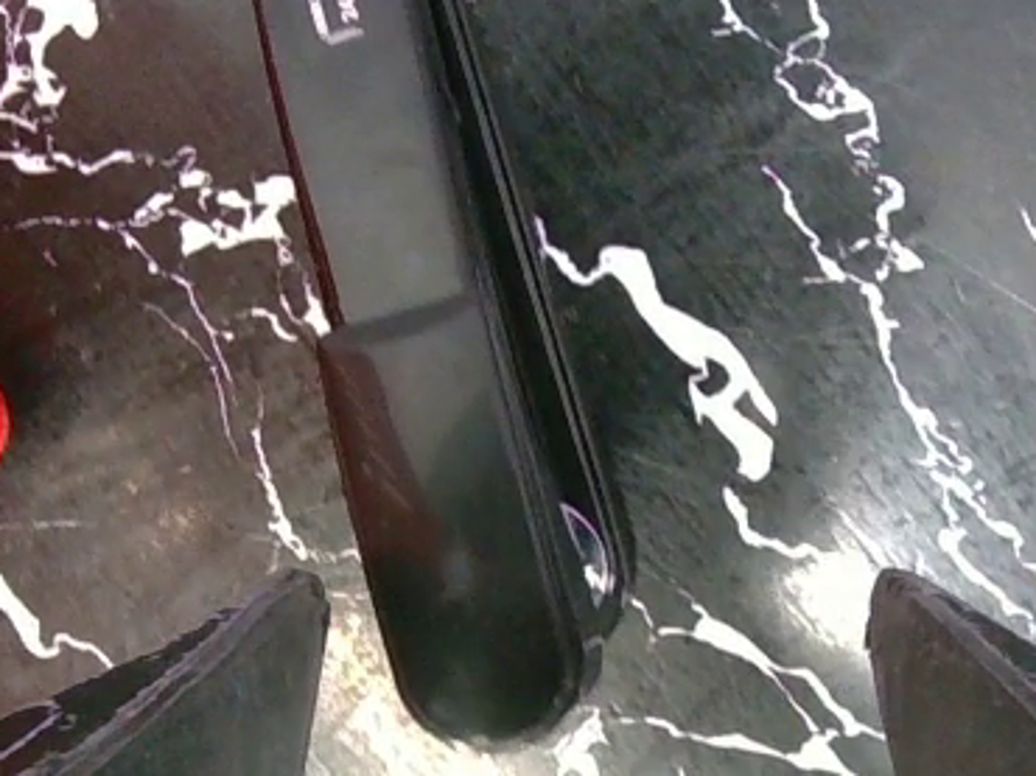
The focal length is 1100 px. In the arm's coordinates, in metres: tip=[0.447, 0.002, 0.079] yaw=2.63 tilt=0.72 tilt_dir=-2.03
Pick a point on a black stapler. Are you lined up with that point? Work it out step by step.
Black stapler: pixel (480, 500)
Going straight down, the gripper lands at: (604, 585)
Offset right in the picture ≈ -0.016 m
Offset up in the picture ≈ 0.014 m
Picture right, in the arm's axes = (cos(yaw), sin(yaw)) = (cos(2.63), sin(2.63)) = (-0.872, 0.490)
Picture up, in the arm's axes = (-sin(yaw), cos(yaw)) = (-0.490, -0.872)
Move = offset right × picture right + offset up × picture up = -0.016 × (-0.872, 0.490) + 0.014 × (-0.490, -0.872) = (0.007, -0.020) m
Target = tip + move = (0.447, 0.002) + (0.007, -0.020) = (0.454, -0.018) m
Length of the move = √(0.007² + (-0.020)²) = 0.021 m
Lined up (within 0.02 m)? 0.021 ≥ 0.02, so no
